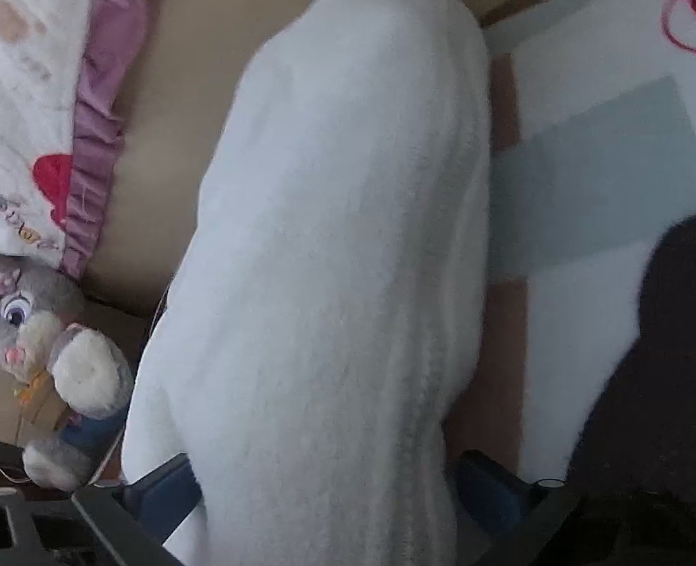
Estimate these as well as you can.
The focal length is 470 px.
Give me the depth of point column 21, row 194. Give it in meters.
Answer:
The distance between the lens and point column 21, row 194 is 0.475 meters.
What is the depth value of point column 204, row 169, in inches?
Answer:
Point column 204, row 169 sits 16.5 inches from the camera.
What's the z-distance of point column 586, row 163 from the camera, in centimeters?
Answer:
Along the camera's viewing axis, point column 586, row 163 is 15.1 centimeters out.
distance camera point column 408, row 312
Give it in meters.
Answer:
Relative to the camera, point column 408, row 312 sits at a depth of 0.119 meters.
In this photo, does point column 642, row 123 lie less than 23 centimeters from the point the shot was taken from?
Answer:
yes
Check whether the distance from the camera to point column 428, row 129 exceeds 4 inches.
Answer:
yes
